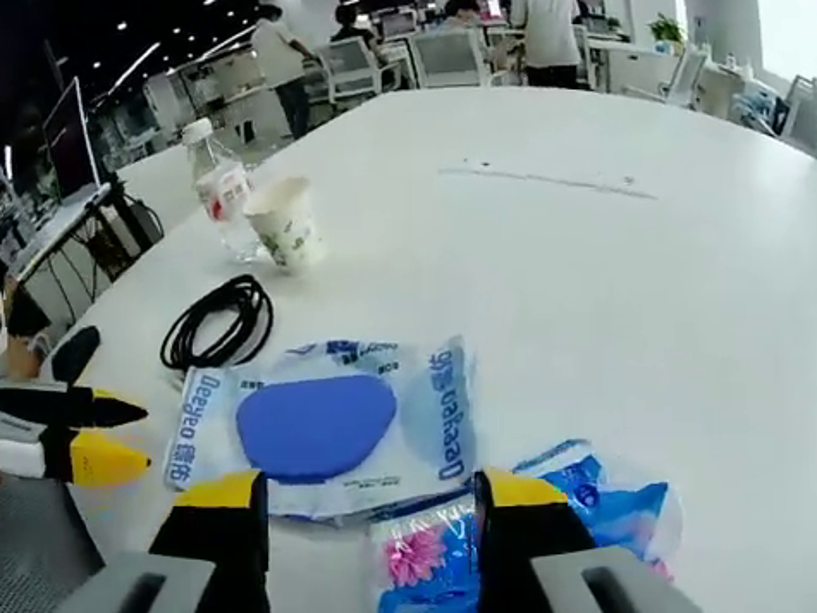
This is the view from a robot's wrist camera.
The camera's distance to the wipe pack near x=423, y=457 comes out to 18 cm.
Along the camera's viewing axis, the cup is 31 cm out.
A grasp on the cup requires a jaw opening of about 6 cm.
